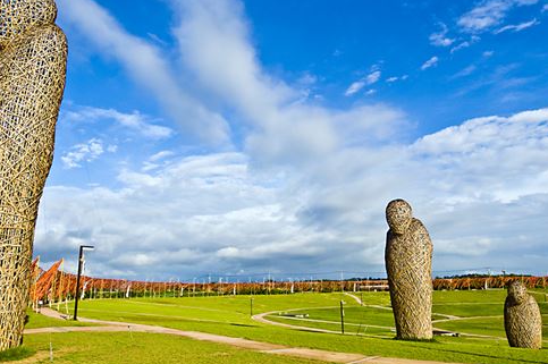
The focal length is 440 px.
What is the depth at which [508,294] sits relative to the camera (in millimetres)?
18152

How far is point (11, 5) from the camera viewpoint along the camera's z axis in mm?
11990

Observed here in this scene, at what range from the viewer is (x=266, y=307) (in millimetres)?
52477

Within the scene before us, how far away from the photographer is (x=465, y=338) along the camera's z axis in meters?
25.1

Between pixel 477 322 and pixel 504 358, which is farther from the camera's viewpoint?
pixel 477 322

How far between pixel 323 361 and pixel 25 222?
8177mm

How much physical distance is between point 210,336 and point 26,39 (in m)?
12.1

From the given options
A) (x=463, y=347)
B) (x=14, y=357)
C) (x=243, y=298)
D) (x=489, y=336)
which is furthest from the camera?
(x=243, y=298)

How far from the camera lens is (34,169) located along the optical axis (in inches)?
438

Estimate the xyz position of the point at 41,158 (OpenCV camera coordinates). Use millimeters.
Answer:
(-6009, -617, 11314)

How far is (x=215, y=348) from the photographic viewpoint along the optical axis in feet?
43.6

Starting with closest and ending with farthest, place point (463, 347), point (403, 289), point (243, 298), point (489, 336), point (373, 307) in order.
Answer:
1. point (463, 347)
2. point (403, 289)
3. point (489, 336)
4. point (373, 307)
5. point (243, 298)

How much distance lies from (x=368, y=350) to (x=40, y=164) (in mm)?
10245

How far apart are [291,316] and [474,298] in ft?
98.8

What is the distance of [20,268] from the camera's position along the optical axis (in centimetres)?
1093

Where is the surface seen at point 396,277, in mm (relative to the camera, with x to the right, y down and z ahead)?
(4765, 3699, 17242)

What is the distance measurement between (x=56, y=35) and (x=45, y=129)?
108 inches

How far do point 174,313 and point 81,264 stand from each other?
12645 millimetres

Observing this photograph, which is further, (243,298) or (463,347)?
(243,298)

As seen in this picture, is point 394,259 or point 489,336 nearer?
point 394,259

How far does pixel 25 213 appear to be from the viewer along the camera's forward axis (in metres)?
11.0

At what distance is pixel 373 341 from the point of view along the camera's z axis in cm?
1501

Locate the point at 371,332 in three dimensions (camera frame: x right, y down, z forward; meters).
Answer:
(6.48, 10.00, 29.56)
